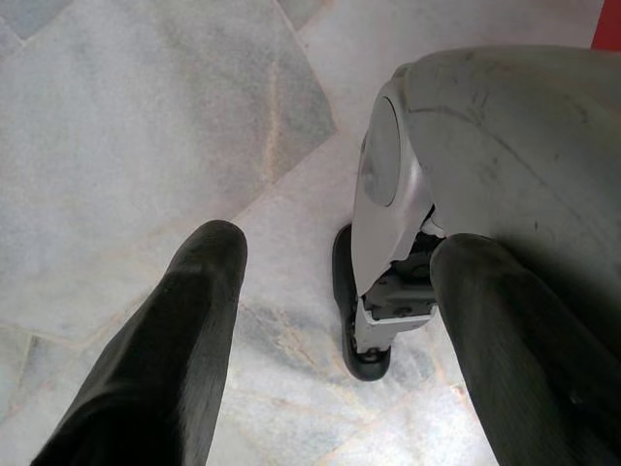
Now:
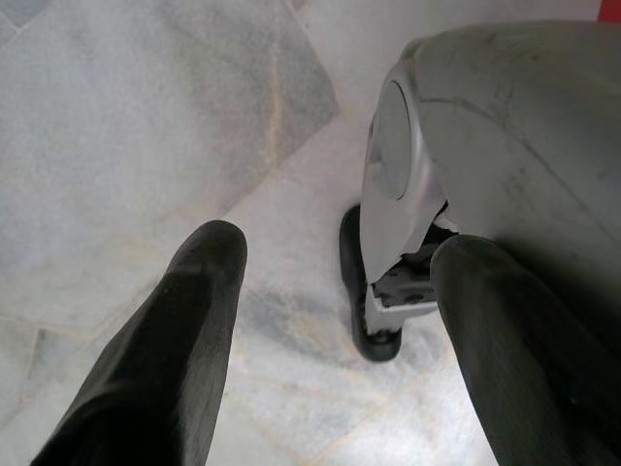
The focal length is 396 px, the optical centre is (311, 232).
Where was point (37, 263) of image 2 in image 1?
[32, 271]
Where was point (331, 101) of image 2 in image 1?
[328, 120]
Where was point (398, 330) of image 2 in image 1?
[387, 349]
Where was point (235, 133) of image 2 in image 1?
[232, 149]
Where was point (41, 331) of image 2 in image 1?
[34, 339]
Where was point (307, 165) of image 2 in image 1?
[302, 183]
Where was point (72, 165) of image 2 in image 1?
[70, 176]
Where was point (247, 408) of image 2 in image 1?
[236, 421]
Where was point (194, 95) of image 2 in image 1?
[193, 111]
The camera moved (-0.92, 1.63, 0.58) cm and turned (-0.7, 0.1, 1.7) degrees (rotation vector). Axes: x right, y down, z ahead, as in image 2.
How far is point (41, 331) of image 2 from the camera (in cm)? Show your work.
In image 1: (34, 339)
Lens distortion: small
Corrected for the turn = (34, 339) rotated by (0.7, -0.1, -1.7) degrees = (37, 342)
Disparity in y = 342 - 331 = 11 px
Pixels from centre = 342 - 232 = 110 px
Depth = (focal length · move down - pixels from centre · move ahead) / disparity = (396 · 1.63 - 110 · 0.58) / 11 = (645.48 - 63.8) / 11 = 581.68 / 11 = 52.9 cm
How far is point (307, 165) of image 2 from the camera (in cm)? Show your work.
In image 1: (302, 183)
Lens distortion: small
Corrected for the turn = (302, 183) rotated by (0.7, -0.1, -1.7) degrees = (300, 178)
Disparity in y = 178 - 165 = 13 px
Pixels from centre = 178 - 232 = -54 px
Depth = (focal length · move down - pixels from centre · move ahead) / disparity = (396 · 1.63 - (-54) · 0.58) / 13 = (645.48 - (-31.32)) / 13 = 676.8 / 13 = 52.1 cm
